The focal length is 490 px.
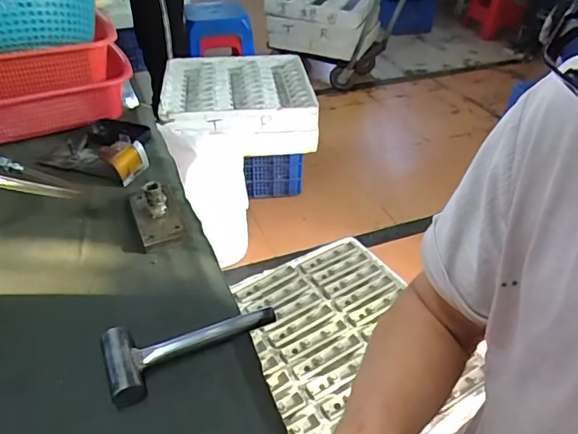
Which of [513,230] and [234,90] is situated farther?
[234,90]

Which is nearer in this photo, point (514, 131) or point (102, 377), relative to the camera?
point (514, 131)

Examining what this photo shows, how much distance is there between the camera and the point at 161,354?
19.57 inches

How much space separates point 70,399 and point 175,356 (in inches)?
4.17

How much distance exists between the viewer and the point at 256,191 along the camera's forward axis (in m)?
1.958

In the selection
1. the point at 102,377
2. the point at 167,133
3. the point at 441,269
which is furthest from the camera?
the point at 167,133

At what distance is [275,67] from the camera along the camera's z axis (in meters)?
2.080

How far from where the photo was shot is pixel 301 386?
0.932 m

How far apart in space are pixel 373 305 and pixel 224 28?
1.805m

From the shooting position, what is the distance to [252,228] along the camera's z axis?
172.1cm

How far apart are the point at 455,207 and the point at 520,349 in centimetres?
11.3

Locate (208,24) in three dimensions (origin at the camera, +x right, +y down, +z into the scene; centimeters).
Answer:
(-38.7, -92.1, 235.2)

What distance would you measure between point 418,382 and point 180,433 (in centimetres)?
22.3

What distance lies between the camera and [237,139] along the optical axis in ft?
5.195

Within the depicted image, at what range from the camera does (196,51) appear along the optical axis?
2.433 meters

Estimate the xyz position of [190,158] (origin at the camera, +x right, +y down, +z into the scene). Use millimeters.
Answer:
(-289, -171, 1445)

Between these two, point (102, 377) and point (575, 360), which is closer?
point (575, 360)

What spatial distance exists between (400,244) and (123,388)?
4.642 feet

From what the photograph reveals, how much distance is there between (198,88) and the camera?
1.861m

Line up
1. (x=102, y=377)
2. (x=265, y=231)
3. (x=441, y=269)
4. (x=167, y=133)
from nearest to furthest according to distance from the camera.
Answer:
(x=441, y=269)
(x=102, y=377)
(x=167, y=133)
(x=265, y=231)

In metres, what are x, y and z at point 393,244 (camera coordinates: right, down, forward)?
(0.378, 0.100, 1.778)

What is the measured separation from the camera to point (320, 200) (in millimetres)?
1952

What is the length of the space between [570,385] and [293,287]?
85.7 centimetres
